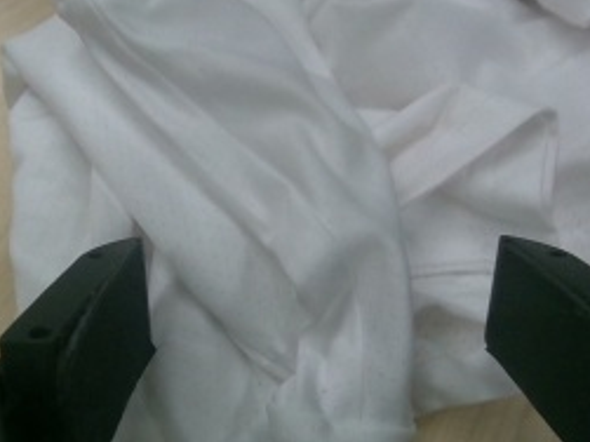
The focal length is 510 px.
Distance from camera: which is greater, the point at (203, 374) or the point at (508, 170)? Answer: point at (508, 170)
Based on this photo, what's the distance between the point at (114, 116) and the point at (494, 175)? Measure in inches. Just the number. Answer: 3.6
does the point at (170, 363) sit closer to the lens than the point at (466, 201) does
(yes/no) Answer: Yes.
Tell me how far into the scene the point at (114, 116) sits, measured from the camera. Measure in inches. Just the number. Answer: 4.4
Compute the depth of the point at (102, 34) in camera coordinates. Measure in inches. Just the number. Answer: 4.5
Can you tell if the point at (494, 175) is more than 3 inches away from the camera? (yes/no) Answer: Yes.
